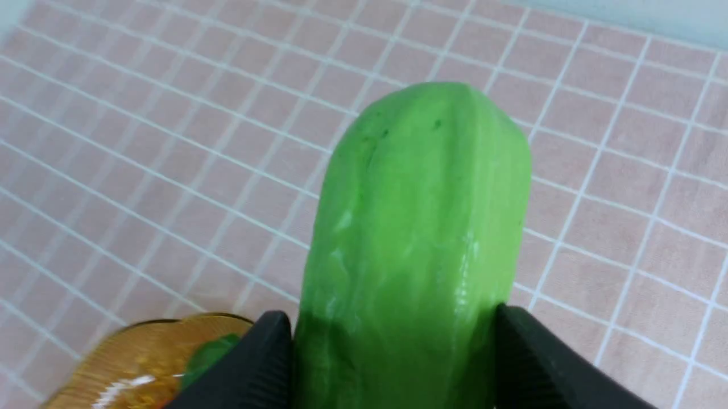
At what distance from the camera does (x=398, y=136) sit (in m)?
0.105

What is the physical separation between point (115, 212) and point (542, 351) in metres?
0.428

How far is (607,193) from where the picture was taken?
34.8cm

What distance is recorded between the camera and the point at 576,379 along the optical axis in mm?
83

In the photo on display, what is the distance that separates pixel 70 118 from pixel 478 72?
37.9cm

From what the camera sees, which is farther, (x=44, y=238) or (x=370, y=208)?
(x=44, y=238)

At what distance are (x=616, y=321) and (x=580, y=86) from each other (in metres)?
0.172

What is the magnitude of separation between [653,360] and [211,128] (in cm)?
37.3

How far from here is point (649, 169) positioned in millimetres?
347

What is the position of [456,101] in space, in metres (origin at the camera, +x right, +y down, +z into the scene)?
(0.017, -0.024, 0.108)

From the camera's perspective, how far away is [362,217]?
10.2 cm

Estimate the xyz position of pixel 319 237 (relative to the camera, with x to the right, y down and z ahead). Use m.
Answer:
(-0.012, 0.005, 0.110)

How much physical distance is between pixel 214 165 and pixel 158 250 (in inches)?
3.21

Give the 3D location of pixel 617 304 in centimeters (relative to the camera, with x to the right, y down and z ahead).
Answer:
(15.1, 5.6, 32.2)

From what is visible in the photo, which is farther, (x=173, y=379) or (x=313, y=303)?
(x=173, y=379)

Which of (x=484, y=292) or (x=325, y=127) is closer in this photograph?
(x=484, y=292)

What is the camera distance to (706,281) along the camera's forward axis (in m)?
0.314

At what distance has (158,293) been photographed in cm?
40.1

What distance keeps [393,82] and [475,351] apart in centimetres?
34.7

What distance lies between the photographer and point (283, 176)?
412mm

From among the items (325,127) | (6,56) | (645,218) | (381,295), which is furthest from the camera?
(6,56)

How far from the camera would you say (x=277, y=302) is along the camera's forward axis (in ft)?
1.230

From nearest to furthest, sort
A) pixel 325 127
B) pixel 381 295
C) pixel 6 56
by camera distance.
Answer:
pixel 381 295 → pixel 325 127 → pixel 6 56
